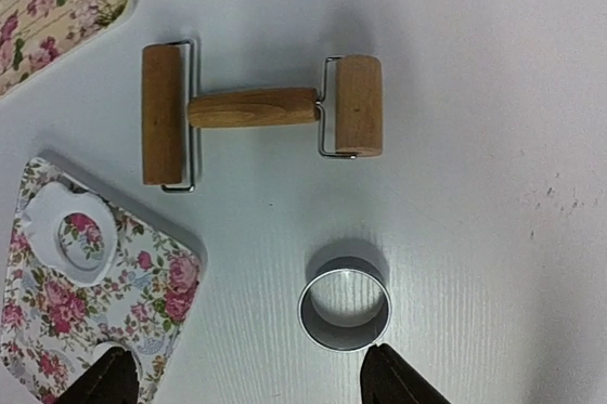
Query: How much left-right adjustment before the fingers are lined up with the spot at (69, 236)?
Result: 17.6 cm left.
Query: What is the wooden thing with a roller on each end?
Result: A double-ended rolling pin.
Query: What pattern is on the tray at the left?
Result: It has a floral pattern with pink roses and green leaves on a white background.
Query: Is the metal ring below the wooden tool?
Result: Yes, the metal ring is lower in the photo than the wooden tool.
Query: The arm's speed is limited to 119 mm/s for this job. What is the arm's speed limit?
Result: The arm's speed limit is 119 mm/s.
